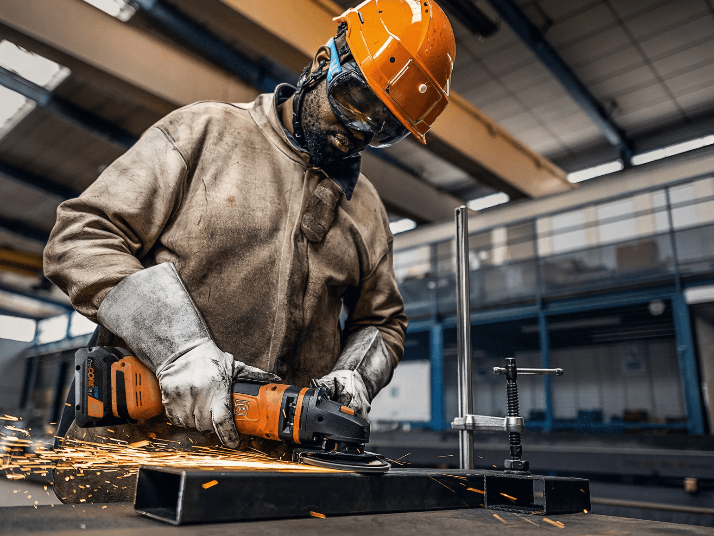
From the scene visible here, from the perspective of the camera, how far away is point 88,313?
45.7 inches

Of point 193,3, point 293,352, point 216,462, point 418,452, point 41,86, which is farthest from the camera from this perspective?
point 41,86

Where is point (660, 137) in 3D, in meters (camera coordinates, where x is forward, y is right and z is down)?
(9.22, 4.89, -2.11)

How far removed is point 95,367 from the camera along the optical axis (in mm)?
1102

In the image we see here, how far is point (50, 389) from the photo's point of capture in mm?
17954

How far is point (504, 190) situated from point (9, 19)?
244 inches

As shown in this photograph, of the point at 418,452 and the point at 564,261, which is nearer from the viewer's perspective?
the point at 418,452

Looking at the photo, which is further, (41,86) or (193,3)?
(41,86)

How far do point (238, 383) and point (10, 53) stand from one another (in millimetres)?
7288

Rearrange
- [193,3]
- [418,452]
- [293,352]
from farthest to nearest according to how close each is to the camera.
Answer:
1. [418,452]
2. [193,3]
3. [293,352]

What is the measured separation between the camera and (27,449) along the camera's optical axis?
352 inches

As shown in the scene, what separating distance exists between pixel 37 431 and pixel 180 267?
10743mm

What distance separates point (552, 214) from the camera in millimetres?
8102

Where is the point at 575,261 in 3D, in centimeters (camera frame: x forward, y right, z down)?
(803, 309, -10)

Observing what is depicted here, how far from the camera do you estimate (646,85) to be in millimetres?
7906

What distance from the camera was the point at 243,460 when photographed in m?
1.19

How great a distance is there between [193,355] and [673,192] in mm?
10485

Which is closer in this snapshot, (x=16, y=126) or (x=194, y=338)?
(x=194, y=338)

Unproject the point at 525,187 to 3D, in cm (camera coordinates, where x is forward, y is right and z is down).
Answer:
(815, 243, -117)

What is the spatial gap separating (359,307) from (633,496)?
4.13 m

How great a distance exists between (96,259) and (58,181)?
10.5 meters

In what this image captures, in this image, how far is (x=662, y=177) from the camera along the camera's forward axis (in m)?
9.55

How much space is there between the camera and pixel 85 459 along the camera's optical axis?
1245 mm
